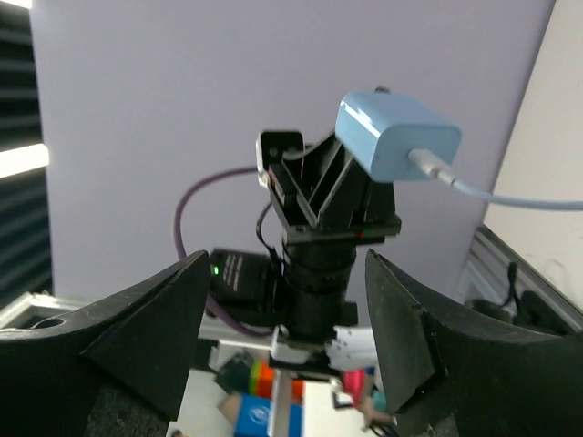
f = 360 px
**Can you tell whether the light-blue plug at <381, 127> is broader than 12 cm? Write 1 for yes and 0 for no.**
0

**What is the depth value of the light-blue plug at <381, 127>? Tell me briefly.**
14.4 cm or so.

